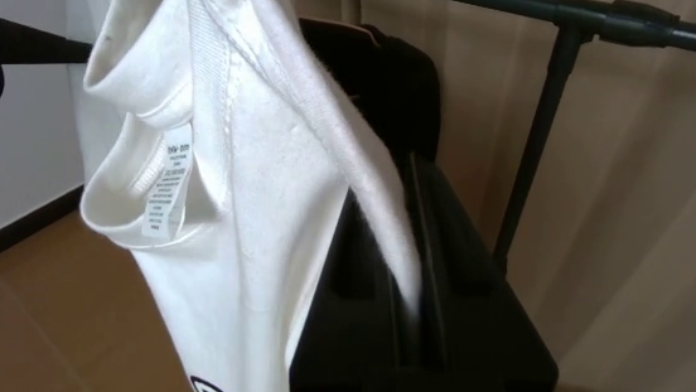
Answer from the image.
<question>Is the separation between the spot at x=25, y=246 and the camera under 93 cm? Return a boolean.</question>
<answer>False</answer>
<question>Is the separation between the spot at x=57, y=237 and the camera under 300 cm? Return a boolean.</question>
<answer>True</answer>
<question>Is the separation between the spot at x=576, y=324 and the camera under 59 cm? Return a boolean.</question>
<answer>False</answer>
<question>Is the separation between the spot at x=689, y=95 and the camera under 30 cm? Return a boolean.</question>
<answer>False</answer>
<question>Is the separation between the spot at x=127, y=325 and the camera under 300 cm? Return a boolean.</question>
<answer>True</answer>
<question>Is the separation between the spot at x=504, y=168 and the camera under 47 cm? Return a boolean.</question>
<answer>False</answer>
